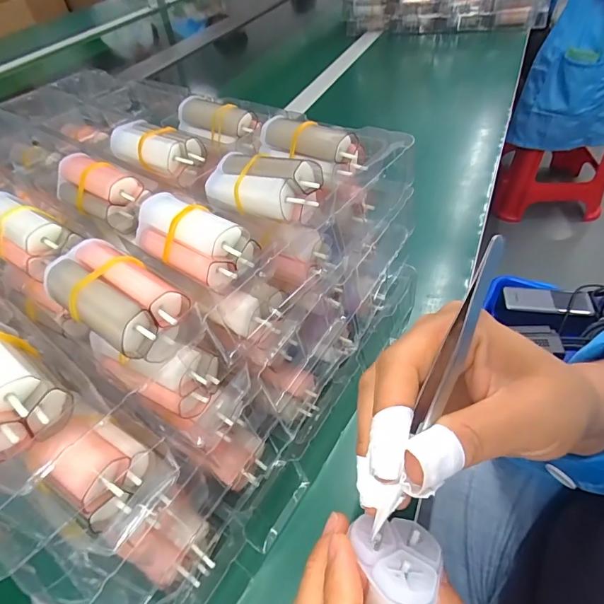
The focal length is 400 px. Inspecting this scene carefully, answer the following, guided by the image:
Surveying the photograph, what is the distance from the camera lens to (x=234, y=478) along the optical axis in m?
0.23

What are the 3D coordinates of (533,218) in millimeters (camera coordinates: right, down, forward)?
(843, -302, 1455)

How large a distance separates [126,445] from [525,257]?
1.54 m

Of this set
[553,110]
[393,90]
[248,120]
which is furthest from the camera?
[553,110]

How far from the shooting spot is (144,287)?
17.3cm

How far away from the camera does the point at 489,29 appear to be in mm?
821

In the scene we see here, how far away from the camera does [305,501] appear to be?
0.24 m

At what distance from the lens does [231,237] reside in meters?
0.19

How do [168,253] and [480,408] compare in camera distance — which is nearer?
[480,408]

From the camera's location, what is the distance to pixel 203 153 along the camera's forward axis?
0.28m

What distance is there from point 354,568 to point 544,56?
1541 millimetres

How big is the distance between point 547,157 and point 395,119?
40.11 inches

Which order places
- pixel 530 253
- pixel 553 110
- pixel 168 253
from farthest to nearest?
pixel 530 253, pixel 553 110, pixel 168 253

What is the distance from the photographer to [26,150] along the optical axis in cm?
38.0

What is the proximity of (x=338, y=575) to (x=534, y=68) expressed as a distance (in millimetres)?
1535

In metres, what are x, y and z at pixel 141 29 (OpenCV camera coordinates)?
(-0.861, -1.465, 2.147)

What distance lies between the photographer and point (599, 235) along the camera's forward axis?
1.42 meters

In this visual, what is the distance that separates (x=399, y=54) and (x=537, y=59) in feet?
2.17

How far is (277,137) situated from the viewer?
0.26m

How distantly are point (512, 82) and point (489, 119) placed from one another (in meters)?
0.11

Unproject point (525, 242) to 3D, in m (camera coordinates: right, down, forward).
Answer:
(0.800, -0.214, 1.432)

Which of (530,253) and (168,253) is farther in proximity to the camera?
(530,253)

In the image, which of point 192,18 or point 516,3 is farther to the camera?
point 192,18
